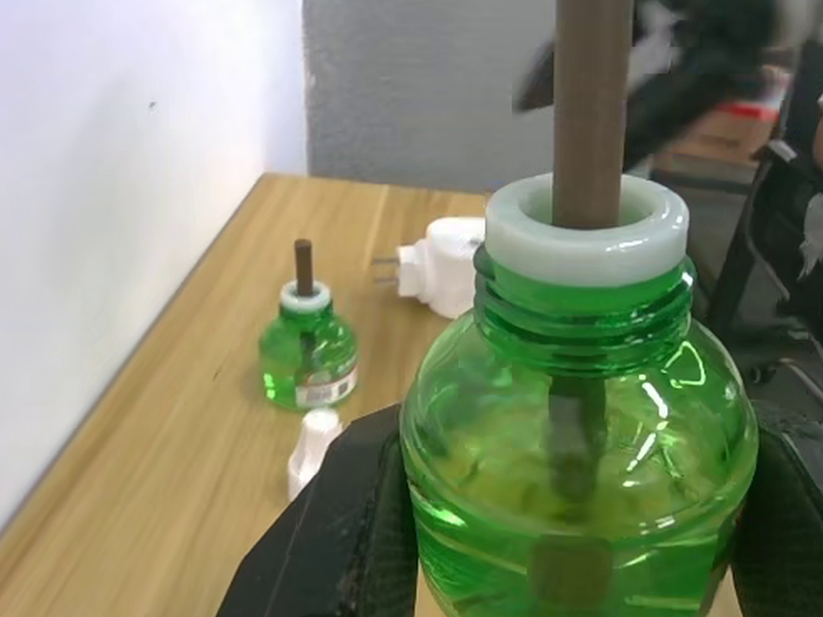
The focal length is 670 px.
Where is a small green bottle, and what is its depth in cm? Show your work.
Pixel: (308, 355)
Opposite edges: (270, 326), (347, 326)
Apparent span = 347 - 270 = 77 px
True span ~ 3.4 cm
Distance from the camera = focal length * true span / apparent span = 670 * 3.4 / 77 = 29.6 cm
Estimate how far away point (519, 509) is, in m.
0.07
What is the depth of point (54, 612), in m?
0.22
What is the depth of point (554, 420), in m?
0.07
